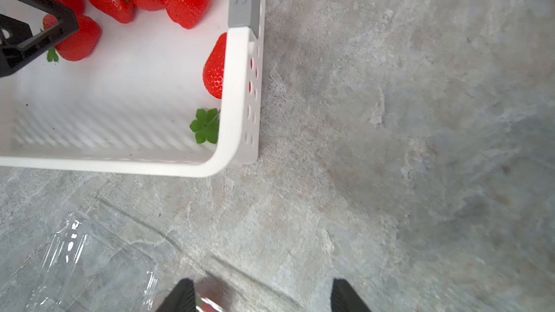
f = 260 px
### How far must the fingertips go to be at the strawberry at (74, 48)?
25.4 centimeters

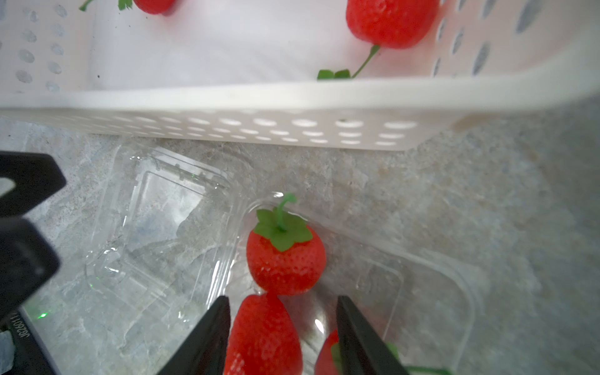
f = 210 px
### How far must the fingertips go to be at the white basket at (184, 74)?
16.5 centimeters

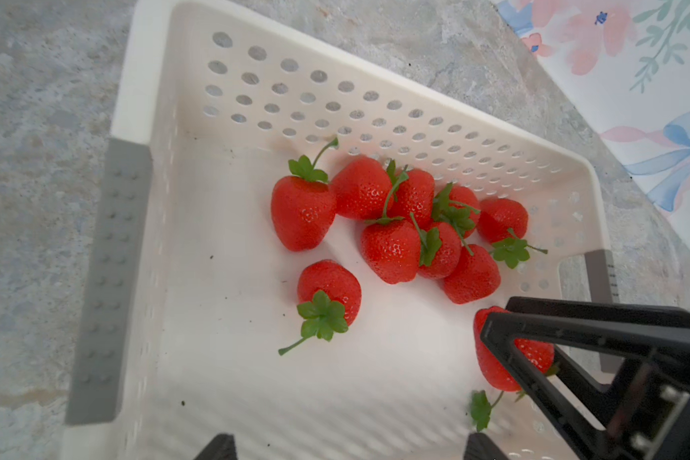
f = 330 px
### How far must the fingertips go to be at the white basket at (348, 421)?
12.3 centimeters

